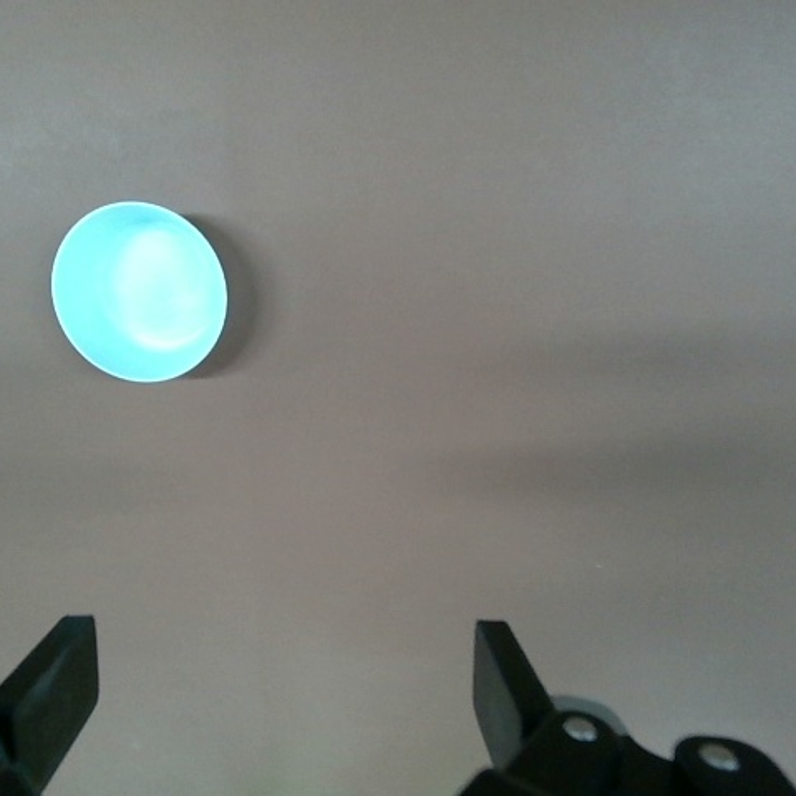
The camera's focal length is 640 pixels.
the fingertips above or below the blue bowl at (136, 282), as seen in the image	Below.
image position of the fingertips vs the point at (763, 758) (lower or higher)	Higher.
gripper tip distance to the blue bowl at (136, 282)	14.0 inches.
